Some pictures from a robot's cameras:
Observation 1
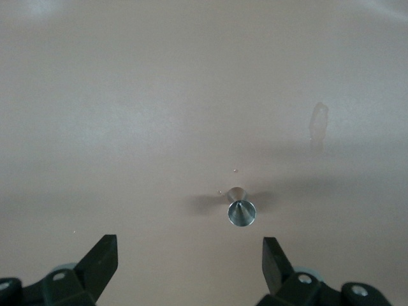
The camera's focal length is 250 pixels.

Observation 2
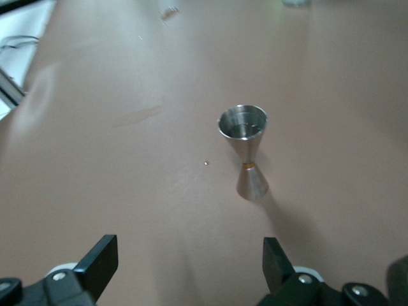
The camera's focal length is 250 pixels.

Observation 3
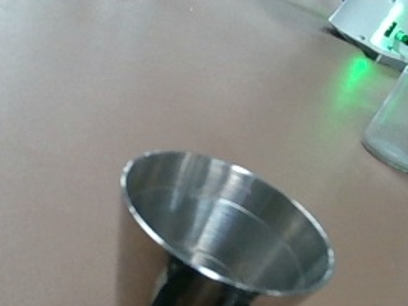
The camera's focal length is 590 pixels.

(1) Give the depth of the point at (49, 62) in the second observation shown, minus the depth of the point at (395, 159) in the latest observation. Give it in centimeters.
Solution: 18.1 centimetres
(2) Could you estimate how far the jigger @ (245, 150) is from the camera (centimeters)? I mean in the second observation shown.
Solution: 24.4 centimetres
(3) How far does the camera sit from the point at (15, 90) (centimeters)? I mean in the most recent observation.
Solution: 40.2 centimetres
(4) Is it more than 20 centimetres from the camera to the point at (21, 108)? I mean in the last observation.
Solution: yes
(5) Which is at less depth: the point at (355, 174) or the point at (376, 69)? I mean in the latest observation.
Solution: the point at (355, 174)
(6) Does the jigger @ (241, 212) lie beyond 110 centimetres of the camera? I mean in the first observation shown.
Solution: no
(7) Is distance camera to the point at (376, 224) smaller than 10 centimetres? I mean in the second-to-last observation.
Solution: no
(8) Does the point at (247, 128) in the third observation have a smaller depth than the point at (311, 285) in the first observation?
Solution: no
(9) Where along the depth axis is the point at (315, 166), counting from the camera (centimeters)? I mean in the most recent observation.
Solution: 51.3 centimetres
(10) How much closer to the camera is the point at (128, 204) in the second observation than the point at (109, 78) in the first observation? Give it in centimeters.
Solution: 17.4 centimetres
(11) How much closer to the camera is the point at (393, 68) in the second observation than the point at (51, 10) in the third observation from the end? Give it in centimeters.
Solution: 11.5 centimetres
